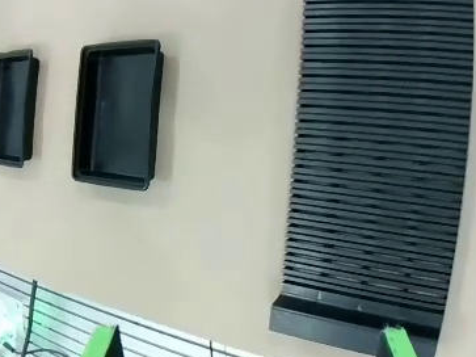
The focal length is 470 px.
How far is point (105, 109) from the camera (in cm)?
63.5
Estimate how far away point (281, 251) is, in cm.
53.4
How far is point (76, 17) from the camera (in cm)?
64.9
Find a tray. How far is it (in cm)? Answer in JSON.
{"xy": [118, 95], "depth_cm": 62.2}
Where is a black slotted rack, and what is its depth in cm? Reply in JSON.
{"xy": [387, 51], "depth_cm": 43.3}
